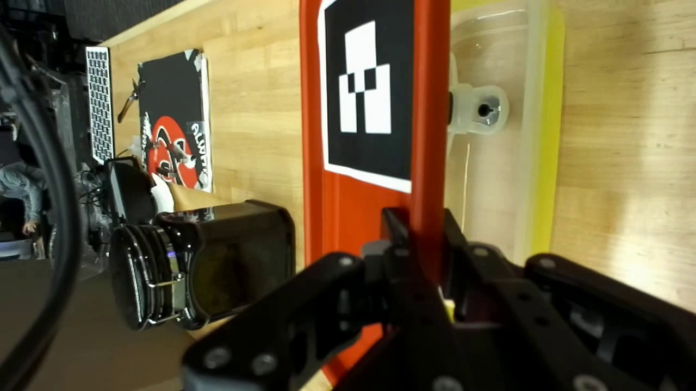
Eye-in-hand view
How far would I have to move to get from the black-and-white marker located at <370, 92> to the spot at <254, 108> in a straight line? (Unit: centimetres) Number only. 35.8
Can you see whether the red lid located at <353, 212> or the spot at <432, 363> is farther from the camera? red lid located at <353, 212>
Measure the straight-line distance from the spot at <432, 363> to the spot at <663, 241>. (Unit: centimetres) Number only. 22.5
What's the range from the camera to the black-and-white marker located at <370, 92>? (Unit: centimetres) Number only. 18.6
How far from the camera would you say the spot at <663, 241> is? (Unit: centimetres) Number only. 22.7
